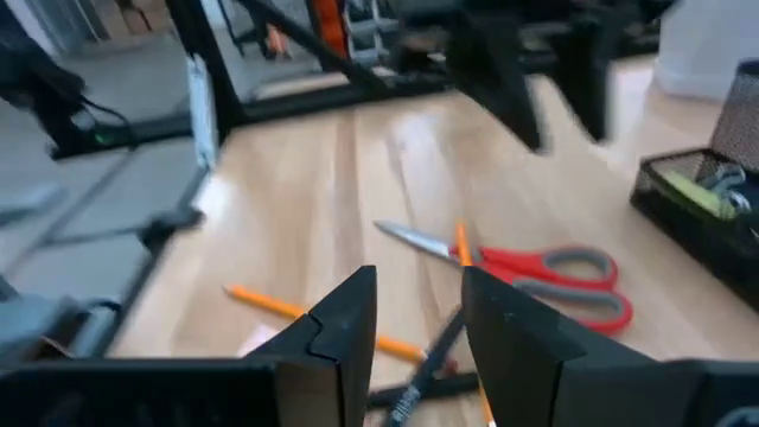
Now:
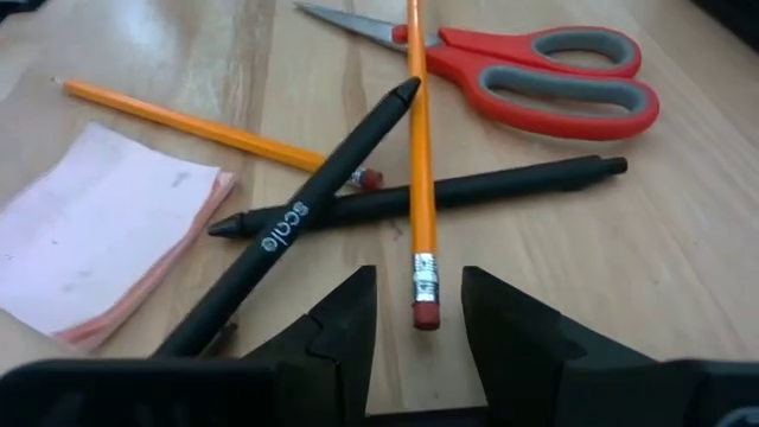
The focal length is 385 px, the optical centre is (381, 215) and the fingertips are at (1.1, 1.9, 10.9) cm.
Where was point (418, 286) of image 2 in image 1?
out of view
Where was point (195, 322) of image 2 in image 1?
out of view
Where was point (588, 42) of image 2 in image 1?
[581, 257]
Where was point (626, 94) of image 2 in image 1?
[610, 301]
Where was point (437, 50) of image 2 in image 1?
[480, 263]
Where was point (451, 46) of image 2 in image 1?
[488, 262]
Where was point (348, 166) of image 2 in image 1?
[438, 360]
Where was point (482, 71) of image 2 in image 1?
[512, 282]
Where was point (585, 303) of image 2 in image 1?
out of view
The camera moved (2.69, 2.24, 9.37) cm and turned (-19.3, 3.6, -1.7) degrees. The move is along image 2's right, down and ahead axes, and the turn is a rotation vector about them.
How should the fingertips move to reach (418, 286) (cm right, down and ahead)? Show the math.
Match in image 1: out of view, so can't triangulate
Depth by eye ≈ 10.2 cm
Right of the camera = (x - centre x) · depth / focal length = (418 - 381) · 10.2 / 385 = 1.0 cm
Down from the camera = (y - centre y) · depth / focal length = (286 - 215) · 10.2 / 385 = 1.9 cm
From the fingertips = (right, down, depth) - fingertips = (1.0, 1.9, 10.2) - (1.1, 1.9, 10.9) = (-0.1, 0.0, -0.7) cm
Between the fingers? yes
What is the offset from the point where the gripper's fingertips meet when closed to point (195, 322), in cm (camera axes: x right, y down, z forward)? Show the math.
Match in image 1: out of view, so can't triangulate
Depth by eye ≈ 10.9 cm
Right of the camera = (x - centre x) · depth / focal length = (195 - 381) · 10.9 / 385 = -5.3 cm
Down from the camera = (y - centre y) · depth / focal length = (322 - 215) · 10.9 / 385 = 3.0 cm
From the fingertips = (right, down, depth) - fingertips = (-5.3, 3.0, 10.9) - (1.1, 1.9, 10.9) = (-6.4, 1.1, 0.0) cm
Between the fingers? no
